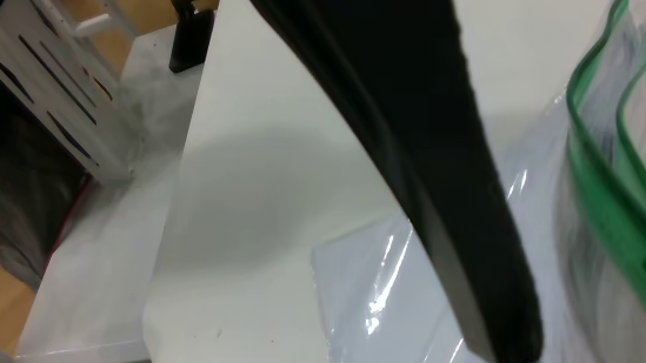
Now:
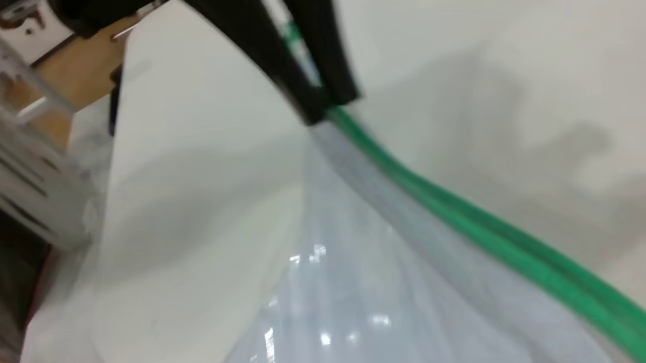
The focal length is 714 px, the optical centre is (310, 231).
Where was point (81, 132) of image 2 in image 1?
[140, 59]
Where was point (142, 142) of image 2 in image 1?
[229, 108]
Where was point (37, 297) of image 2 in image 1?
[67, 226]
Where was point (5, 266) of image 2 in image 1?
[39, 186]
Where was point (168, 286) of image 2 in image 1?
[240, 289]
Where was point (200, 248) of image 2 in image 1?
[283, 253]
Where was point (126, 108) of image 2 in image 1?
[214, 63]
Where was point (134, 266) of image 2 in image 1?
[202, 254]
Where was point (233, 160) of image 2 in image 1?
[336, 156]
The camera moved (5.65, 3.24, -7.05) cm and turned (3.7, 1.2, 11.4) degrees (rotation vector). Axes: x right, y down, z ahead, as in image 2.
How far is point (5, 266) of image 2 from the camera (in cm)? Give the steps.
In image 1: (39, 186)
Lens distortion: small
Corrected for the turn = (39, 186) rotated by (-3.7, -1.2, -11.4) degrees = (23, 288)
Parallax in y = 288 - 266 = 22 px
Pixels from centre = 288 - 231 = 57 px
Depth = (focal length · move down - pixels from centre · move ahead) / parallax = (714 · 3.24 - 57 · (-7.05)) / 22 = (2313.36 - (-401.85)) / 22 = 2715.21 / 22 = 123.4 cm
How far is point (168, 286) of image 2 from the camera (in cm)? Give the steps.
In image 1: (240, 289)
Lens distortion: small
Corrected for the turn = (240, 289) rotated by (-3.7, -1.2, -11.4) degrees = (242, 350)
Parallax in x = 242 - 168 = 74 px
Pixels from centre = 242 - 310 = -68 px
Depth = (focal length · move right - pixels from centre · move ahead) / parallax = (714 · 5.65 - (-68) · (-7.05)) / 74 = (4034.1 - 479.4) / 74 = 3554.7 / 74 = 48.0 cm
